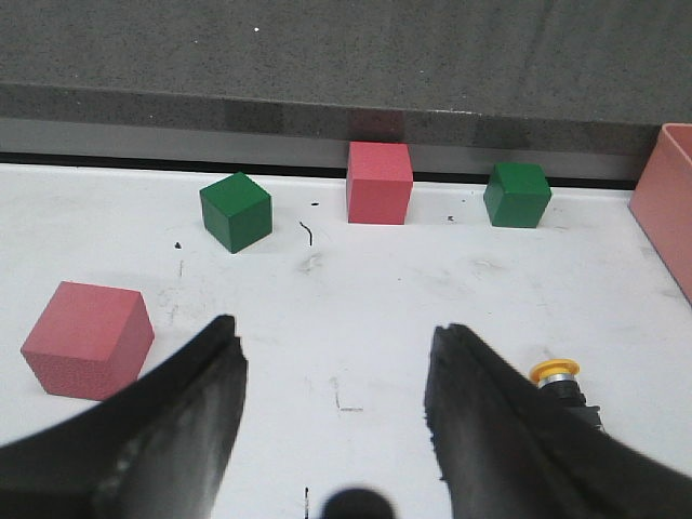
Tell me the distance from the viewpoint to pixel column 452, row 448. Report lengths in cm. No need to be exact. Approx. 10 centimetres
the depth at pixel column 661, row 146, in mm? Approx. 537 millimetres
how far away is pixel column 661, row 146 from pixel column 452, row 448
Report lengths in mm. Approx. 540 millimetres
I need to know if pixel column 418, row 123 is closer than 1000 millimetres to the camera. Yes
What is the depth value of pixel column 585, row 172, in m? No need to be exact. Approx. 0.61 metres
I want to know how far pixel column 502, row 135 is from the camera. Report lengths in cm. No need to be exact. Approx. 56 centimetres
